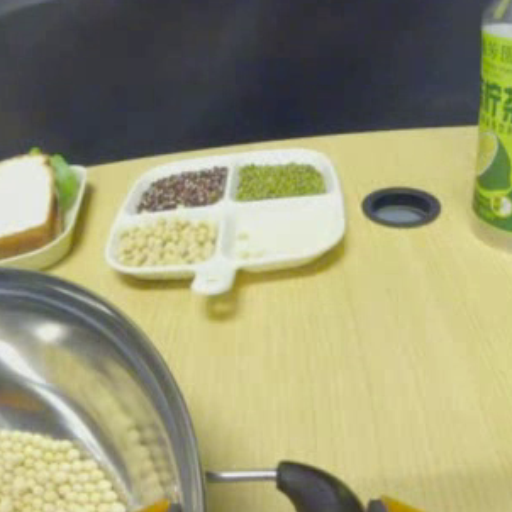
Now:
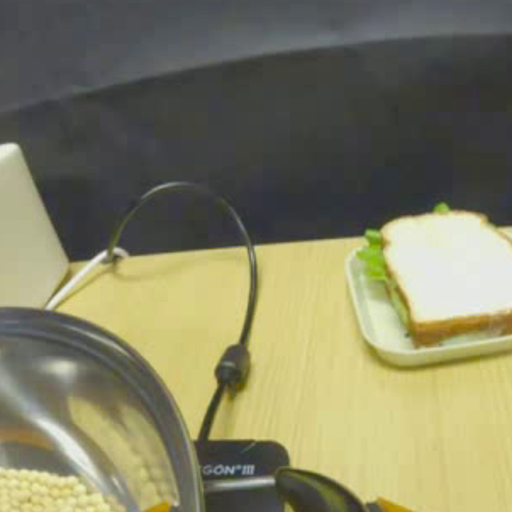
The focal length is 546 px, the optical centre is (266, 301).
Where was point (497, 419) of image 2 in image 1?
out of view
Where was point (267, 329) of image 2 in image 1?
out of view
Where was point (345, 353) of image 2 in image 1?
out of view
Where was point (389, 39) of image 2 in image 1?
[32, 4]
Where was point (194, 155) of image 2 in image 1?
out of view
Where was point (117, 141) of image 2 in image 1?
out of view
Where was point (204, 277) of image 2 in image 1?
out of view
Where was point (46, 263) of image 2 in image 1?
out of view
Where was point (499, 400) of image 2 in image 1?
out of view
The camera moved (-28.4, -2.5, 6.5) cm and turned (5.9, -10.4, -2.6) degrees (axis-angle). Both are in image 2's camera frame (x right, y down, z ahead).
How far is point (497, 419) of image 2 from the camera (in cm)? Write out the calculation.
Match in image 1: out of view, so can't triangulate
Depth by eye ≈ 29.2 cm
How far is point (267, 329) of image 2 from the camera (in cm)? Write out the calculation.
Match in image 1: out of view, so can't triangulate
Depth by eye ≈ 41.3 cm
